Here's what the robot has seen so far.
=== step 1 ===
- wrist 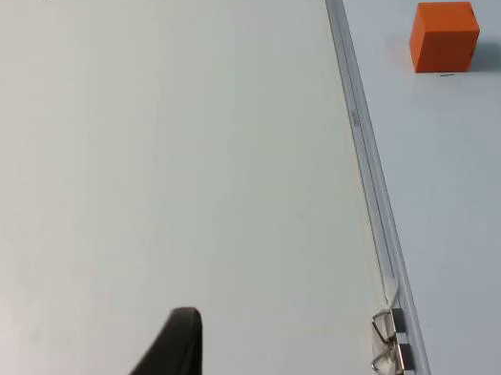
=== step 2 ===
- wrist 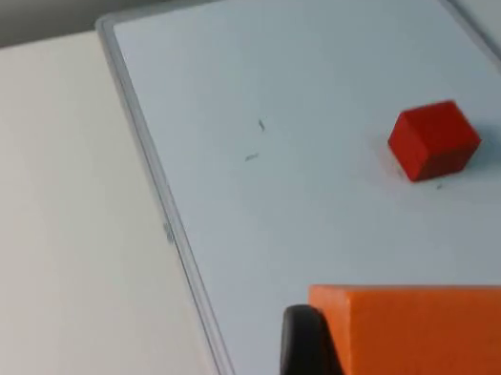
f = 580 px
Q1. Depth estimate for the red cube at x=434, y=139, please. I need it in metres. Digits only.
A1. 0.492

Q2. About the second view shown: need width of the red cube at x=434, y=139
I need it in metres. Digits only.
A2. 0.076

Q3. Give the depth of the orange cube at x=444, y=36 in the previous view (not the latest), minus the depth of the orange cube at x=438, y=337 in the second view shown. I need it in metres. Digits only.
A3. 0.463

